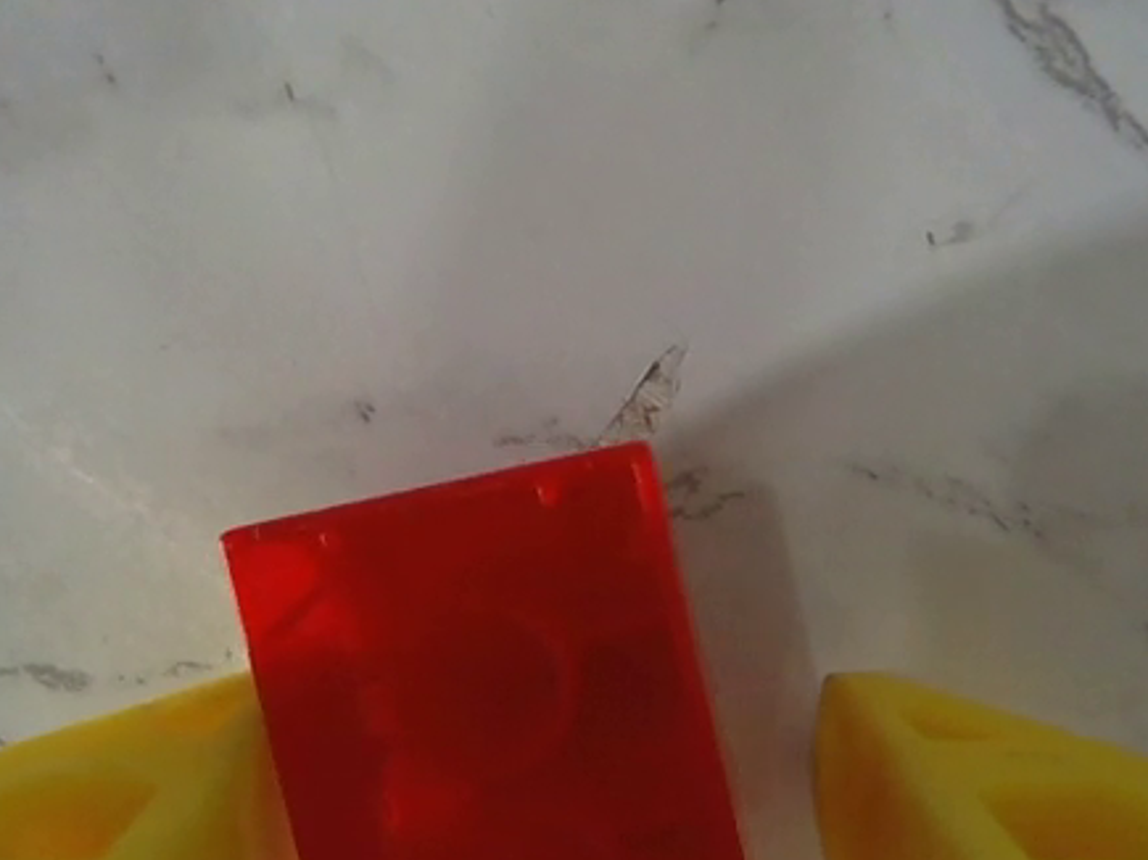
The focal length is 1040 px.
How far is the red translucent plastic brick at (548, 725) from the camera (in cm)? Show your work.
True size ≈ 3.1 cm
Edges: (283, 785), (703, 691)
Size in the image = √((703 - 283)² + (785 - 691)²) = 430 px
Distance = focal length × true size / size in the image = 1040 × 3.1 / 430 = 7.5 cm
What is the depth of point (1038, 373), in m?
0.092
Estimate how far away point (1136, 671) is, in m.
0.093
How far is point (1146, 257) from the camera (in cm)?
9.1
